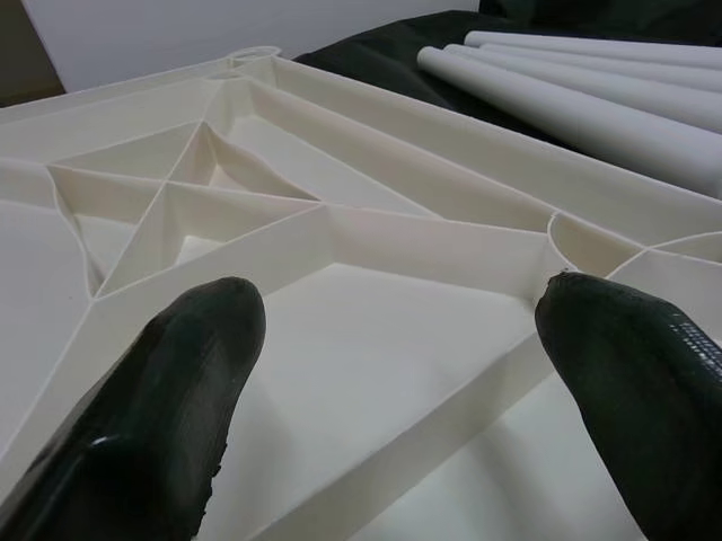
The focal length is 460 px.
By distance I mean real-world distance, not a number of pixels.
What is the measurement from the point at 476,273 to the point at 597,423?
0.120 m

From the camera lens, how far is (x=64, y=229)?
242mm

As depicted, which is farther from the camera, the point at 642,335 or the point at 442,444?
the point at 442,444

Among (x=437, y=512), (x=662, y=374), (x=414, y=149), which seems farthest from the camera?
(x=414, y=149)

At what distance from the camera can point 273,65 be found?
16.81 inches

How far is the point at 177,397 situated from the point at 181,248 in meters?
0.196

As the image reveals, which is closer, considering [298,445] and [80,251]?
[298,445]

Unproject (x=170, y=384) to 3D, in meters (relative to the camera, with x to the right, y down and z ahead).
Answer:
(-0.027, 0.016, 0.062)

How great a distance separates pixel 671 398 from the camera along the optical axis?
0.062 m

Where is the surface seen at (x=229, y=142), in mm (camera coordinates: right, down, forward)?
(-91, -82, 297)

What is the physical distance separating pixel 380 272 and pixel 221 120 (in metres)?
0.219

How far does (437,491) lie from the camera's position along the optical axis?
5.07 inches

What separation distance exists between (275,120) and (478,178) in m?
0.204

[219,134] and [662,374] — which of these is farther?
[219,134]

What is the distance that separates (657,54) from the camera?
370 mm

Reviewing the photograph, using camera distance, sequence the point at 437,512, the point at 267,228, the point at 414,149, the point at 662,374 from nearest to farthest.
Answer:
1. the point at 662,374
2. the point at 437,512
3. the point at 267,228
4. the point at 414,149

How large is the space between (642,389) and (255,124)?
360mm

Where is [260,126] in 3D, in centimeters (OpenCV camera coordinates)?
(-8.7, -11.5, 36.7)

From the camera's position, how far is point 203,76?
0.408 m

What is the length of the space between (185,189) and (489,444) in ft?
0.646

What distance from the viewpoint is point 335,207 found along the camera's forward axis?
21.8cm

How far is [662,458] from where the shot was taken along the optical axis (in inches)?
2.52

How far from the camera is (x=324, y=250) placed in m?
0.218
